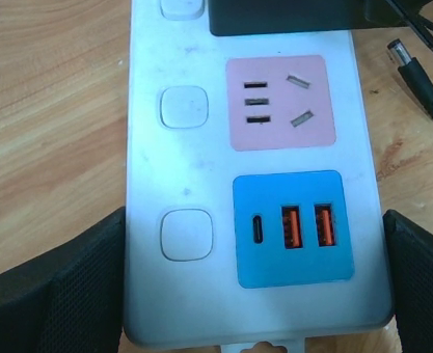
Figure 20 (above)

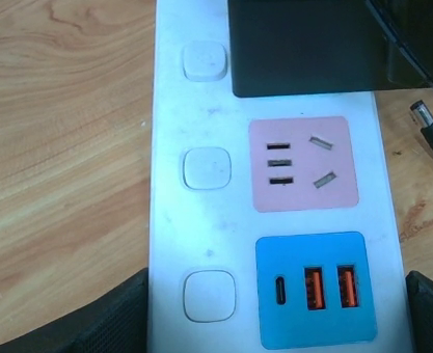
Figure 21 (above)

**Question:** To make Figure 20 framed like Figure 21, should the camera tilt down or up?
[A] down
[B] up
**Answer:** [B]

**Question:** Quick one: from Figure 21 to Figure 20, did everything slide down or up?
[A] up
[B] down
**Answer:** [A]

